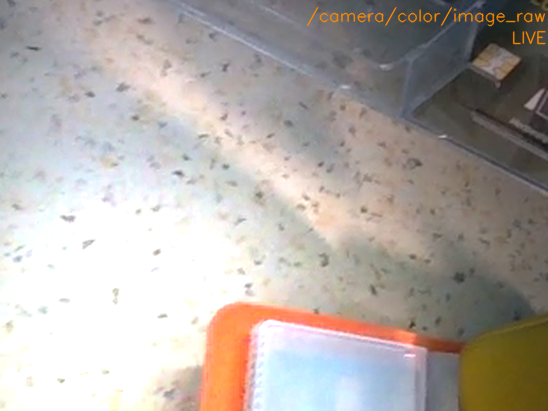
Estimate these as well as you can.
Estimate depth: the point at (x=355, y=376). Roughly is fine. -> 6 inches
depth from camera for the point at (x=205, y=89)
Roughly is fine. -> 7 inches
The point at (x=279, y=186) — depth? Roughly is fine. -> 7 inches
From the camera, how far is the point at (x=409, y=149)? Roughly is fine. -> 8 inches
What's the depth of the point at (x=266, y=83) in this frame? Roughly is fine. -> 8 inches
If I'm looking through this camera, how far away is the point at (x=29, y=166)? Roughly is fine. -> 6 inches
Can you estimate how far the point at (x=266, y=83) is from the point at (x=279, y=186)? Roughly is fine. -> 1 inch
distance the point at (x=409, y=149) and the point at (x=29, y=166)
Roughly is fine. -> 4 inches
